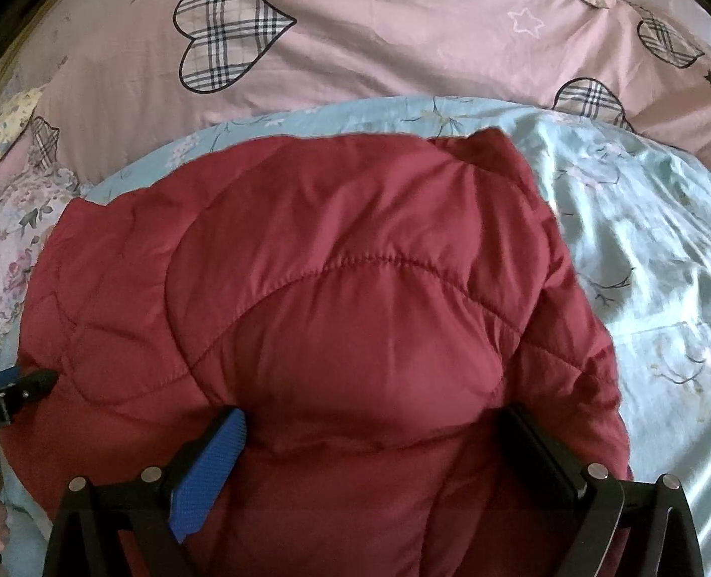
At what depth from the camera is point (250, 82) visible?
0.382m

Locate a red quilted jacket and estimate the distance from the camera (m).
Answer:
(346,297), 0.109 m

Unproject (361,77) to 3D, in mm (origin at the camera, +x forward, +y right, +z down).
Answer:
(383, 4, -315)

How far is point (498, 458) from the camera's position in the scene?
0.283 feet

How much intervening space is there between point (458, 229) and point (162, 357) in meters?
0.138

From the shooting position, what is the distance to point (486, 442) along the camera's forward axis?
0.299 feet

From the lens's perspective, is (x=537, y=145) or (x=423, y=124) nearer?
(x=537, y=145)

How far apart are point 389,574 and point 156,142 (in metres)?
0.645

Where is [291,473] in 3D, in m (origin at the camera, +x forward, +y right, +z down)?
(0.088, -0.022, 0.061)

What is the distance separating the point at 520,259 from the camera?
108 millimetres

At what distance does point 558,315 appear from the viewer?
9.9 cm

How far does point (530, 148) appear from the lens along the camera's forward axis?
30.8 centimetres

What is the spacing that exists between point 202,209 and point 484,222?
157 mm

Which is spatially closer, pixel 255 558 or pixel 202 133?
pixel 255 558

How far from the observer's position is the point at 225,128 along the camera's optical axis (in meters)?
0.418

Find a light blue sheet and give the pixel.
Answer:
(666, 277)

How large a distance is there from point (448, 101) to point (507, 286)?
1.302ft

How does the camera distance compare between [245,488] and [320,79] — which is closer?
[245,488]

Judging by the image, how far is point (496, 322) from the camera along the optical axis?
3.99 inches
